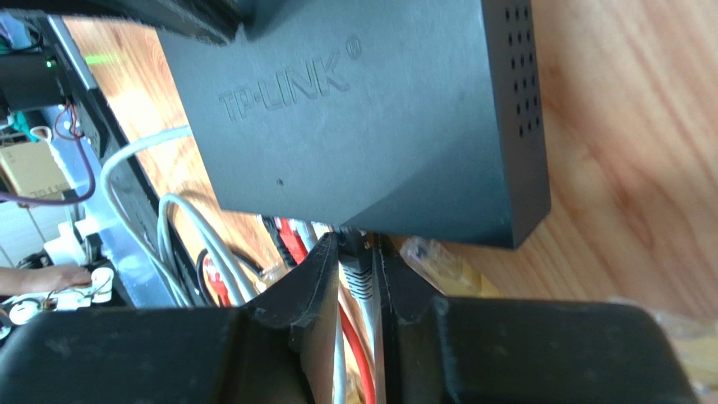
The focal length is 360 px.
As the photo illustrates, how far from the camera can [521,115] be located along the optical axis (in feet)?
0.266

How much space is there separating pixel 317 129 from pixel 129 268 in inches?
26.65

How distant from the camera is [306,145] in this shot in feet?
0.398

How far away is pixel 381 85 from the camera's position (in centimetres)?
9.1

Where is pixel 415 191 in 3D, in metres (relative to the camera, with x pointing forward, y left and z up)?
(0.097, -0.016, 0.003)

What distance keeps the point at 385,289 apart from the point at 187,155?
234mm

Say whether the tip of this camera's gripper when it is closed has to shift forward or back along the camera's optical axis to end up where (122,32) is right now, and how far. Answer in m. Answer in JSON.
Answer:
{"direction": "forward", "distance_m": 0.123}

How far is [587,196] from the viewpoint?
91 millimetres

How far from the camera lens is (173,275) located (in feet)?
1.348

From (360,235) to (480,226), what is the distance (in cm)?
5.3

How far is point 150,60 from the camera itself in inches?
9.99

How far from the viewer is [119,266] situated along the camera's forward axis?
74.9cm

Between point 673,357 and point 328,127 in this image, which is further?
point 328,127

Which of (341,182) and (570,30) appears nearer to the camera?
(570,30)

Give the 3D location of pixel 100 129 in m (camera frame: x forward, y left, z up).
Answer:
(0.402, 0.286, 0.080)

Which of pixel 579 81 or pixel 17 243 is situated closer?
pixel 579 81

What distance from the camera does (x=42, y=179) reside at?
3123 mm

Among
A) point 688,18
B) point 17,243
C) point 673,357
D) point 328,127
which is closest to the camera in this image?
point 673,357

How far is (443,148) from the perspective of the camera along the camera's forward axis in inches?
3.38

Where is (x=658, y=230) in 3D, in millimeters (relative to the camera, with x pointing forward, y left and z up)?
(83, -71, -7)

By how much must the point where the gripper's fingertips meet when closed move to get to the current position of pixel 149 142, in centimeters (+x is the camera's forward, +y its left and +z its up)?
(7.6, 12.8, 5.4)

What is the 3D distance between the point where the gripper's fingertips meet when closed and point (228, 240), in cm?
16.2

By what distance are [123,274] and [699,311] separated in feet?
2.900

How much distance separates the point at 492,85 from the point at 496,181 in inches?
0.81

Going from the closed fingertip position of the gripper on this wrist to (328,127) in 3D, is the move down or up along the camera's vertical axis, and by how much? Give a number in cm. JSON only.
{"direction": "up", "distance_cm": 3.9}

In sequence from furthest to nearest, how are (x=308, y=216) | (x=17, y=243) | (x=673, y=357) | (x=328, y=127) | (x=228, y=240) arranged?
(x=17, y=243) > (x=228, y=240) > (x=308, y=216) > (x=328, y=127) > (x=673, y=357)

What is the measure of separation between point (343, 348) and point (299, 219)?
0.087 meters
